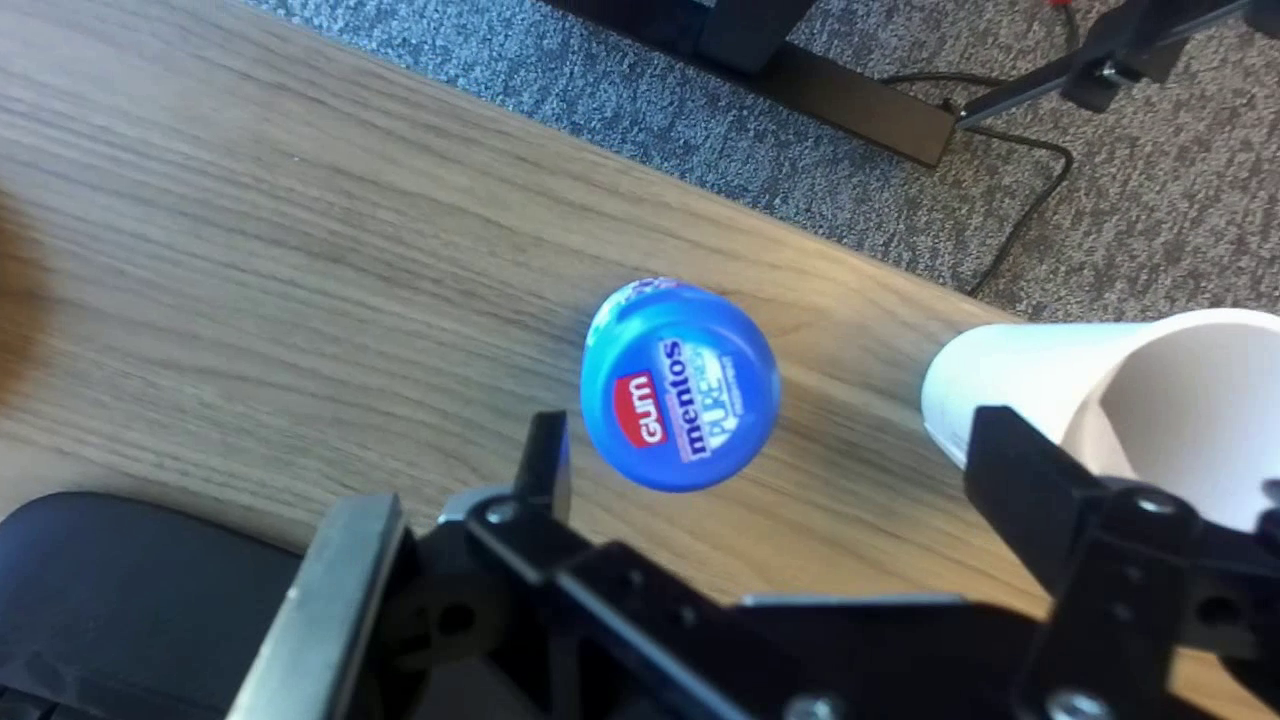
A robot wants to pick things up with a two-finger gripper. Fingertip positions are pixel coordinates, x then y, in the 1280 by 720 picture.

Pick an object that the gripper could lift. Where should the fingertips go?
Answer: [[556, 423], [794, 327]]

